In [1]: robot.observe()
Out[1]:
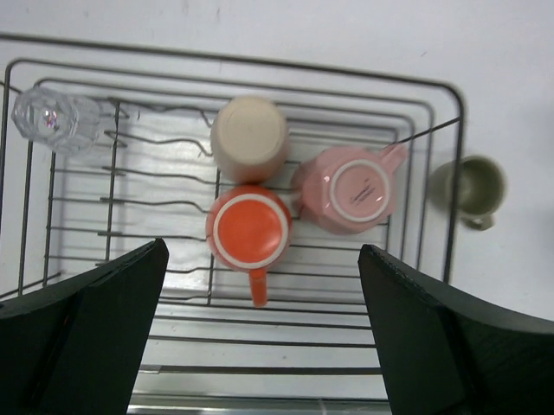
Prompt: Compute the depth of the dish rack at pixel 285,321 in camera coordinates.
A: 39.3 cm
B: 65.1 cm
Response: A

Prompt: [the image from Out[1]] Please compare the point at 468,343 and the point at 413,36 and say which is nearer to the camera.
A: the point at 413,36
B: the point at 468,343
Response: B

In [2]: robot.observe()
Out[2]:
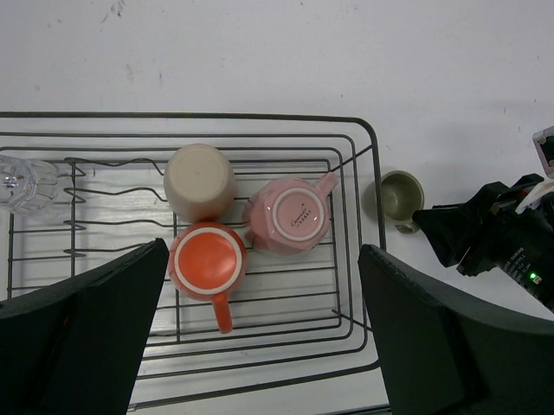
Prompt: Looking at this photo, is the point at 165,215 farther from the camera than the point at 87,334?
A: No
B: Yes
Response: B

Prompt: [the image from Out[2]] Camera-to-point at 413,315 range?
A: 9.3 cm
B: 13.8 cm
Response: A

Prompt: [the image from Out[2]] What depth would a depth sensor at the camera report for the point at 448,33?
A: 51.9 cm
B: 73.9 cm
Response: A

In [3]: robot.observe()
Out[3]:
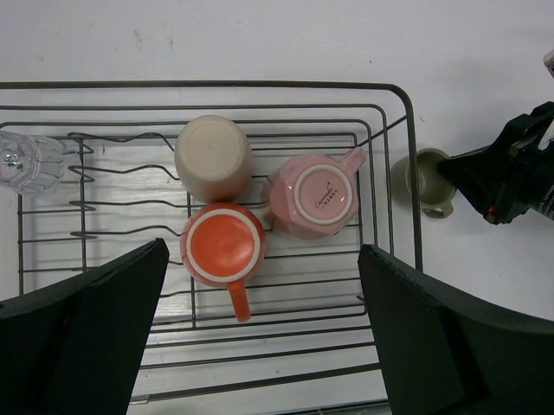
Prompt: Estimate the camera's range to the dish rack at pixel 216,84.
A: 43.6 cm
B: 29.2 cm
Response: B

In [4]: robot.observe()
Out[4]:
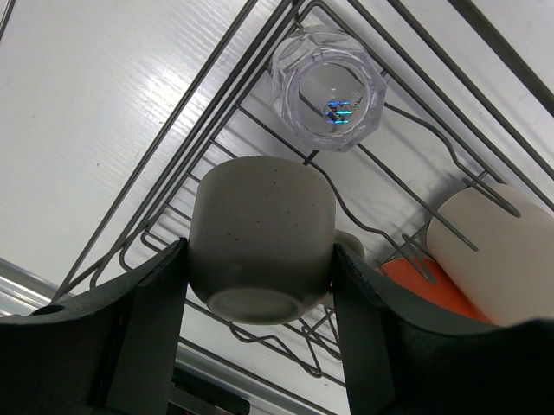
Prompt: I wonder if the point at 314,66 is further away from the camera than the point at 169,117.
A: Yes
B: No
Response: B

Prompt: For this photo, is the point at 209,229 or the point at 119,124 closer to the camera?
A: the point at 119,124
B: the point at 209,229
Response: B

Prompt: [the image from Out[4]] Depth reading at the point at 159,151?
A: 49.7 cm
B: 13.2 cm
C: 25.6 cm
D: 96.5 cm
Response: C

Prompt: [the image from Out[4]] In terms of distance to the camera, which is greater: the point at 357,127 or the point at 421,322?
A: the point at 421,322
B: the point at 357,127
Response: B

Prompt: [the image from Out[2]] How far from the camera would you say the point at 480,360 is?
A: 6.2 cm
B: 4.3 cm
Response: A

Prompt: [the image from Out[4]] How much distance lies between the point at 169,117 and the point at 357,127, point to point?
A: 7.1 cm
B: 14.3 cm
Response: B

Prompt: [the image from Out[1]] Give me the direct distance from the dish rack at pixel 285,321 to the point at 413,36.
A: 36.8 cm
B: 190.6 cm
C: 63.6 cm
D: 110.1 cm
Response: A

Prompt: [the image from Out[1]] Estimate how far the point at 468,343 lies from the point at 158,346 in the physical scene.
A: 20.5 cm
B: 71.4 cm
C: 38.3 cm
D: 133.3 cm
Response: C

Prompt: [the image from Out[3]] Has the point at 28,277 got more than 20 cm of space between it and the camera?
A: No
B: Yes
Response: B

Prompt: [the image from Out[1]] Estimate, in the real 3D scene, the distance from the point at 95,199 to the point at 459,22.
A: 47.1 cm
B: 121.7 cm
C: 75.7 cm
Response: A

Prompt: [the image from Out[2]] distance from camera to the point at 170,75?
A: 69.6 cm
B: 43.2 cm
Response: B

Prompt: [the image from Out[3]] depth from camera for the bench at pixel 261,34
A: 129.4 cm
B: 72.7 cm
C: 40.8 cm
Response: C

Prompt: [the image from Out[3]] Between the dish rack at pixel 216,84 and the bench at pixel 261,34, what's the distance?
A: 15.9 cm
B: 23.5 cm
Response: A

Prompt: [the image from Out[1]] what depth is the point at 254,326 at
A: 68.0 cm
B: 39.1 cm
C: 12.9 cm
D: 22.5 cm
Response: B

